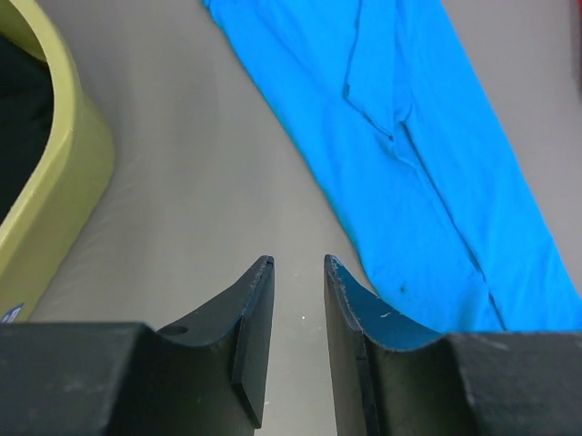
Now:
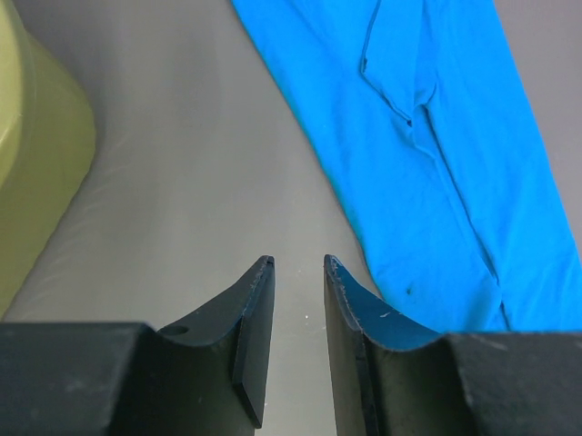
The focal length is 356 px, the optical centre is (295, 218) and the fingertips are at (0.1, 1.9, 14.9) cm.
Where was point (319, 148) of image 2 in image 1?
[312, 162]
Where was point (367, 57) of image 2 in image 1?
[350, 83]
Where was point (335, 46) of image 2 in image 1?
[320, 75]
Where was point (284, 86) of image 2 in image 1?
[277, 110]
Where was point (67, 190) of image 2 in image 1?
[90, 201]
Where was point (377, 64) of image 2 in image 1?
[359, 89]
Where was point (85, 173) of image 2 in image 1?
[104, 187]
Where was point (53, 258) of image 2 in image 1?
[73, 265]
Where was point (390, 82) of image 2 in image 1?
[371, 104]
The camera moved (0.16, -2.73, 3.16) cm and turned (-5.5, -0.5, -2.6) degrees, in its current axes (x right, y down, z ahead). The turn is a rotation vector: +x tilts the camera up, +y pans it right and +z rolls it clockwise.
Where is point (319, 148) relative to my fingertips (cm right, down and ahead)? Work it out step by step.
In image 1: (312, 162)
Lens distortion: small
Corrected for the turn = (312, 162) rotated by (5.5, 0.5, 2.6) degrees = (319, 127)
Disparity in y = 127 - 148 = -21 px
Pixels from centre = 127 - 218 = -91 px
Depth = (focal length * move down - pixels from centre * move ahead) / disparity = (356 * (-2.73) - (-91) * 3.16) / (-21) = (-971.88 - (-287.56)) / (-21) = -684.32 / (-21) = 32.6 cm
Right of the camera = (x - centre x) * depth / focal length = (319 - 295) * 32.6 / 356 = 2.2 cm
Down from the camera = (y - centre y) * depth / focal length = (148 - 218) * 32.6 / 356 = -6.4 cm
From the fingertips = (right, down, depth) - fingertips = (2.2, -6.4, 32.6) - (0.1, 1.9, 14.9) = (2.1, -8.3, 17.7) cm
Between the fingers? no
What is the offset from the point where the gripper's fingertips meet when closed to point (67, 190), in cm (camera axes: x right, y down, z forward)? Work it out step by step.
In image 1: (90, 201)
Lens distortion: small
Corrected for the turn = (90, 201) rotated by (5.5, 0.5, 2.6) degrees = (94, 157)
Disparity in y = 157 - 190 = -33 px
Pixels from centre = 157 - 218 = -61 px
Depth = (focal length * move down - pixels from centre * move ahead) / disparity = (356 * (-2.73) - (-61) * 3.16) / (-33) = (-971.88 - (-192.76)) / (-33) = -779.12 / (-33) = 23.6 cm
Right of the camera ~ -15.3 cm
Down from the camera ~ -1.9 cm
From the fingertips = (right, down, depth) - fingertips = (-15.3, -1.9, 23.6) - (0.1, 1.9, 14.9) = (-15.4, -3.8, 8.7) cm
Between the fingers? no
